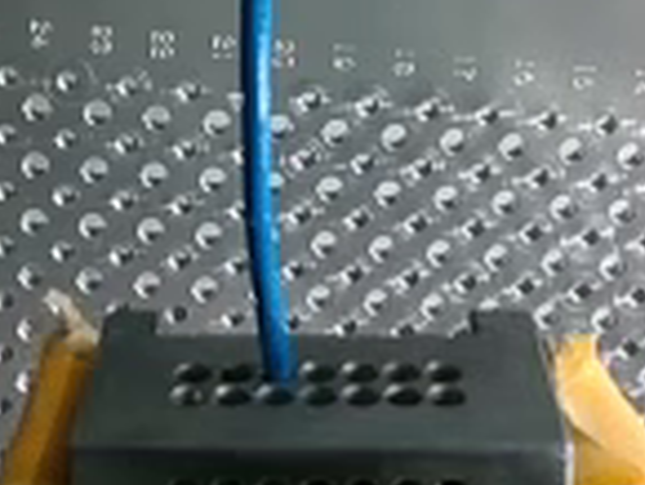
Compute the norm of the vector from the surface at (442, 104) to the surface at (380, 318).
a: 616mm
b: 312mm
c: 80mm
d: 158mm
c
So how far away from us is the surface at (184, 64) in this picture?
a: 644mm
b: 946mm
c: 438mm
c
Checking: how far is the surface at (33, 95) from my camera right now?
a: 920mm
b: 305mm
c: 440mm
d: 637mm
c
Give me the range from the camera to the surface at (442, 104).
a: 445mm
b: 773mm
a
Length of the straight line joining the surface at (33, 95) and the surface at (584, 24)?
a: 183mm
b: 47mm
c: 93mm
a
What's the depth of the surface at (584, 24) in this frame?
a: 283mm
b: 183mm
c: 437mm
c
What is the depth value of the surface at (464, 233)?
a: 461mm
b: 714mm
a
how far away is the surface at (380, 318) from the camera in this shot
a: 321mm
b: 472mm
b
